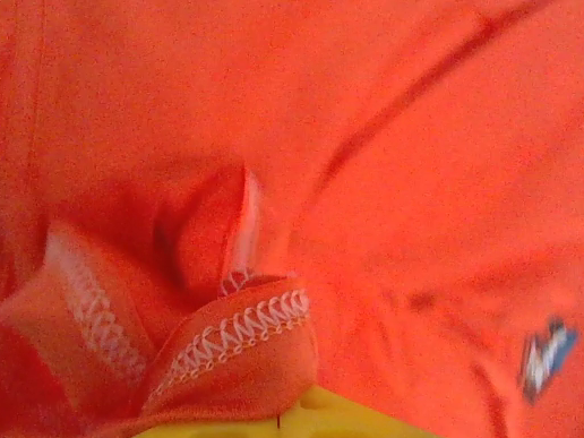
The point at (105, 362) appears at a camera distance of 100 mm.
Of the point at (53, 213) and the point at (348, 52), the camera is farther from the point at (348, 52).
Looking at the point at (334, 23) and the point at (10, 18), the camera sits closer to the point at (10, 18).
Measured from the camera, the farther of the point at (54, 0) and the point at (252, 328) is the point at (54, 0).
Measured in 3D, the distance from the point at (105, 362) to the point at (334, 23) is 140 mm.
The actual distance between the point at (53, 213) and the point at (54, 0) is close to 59 mm.
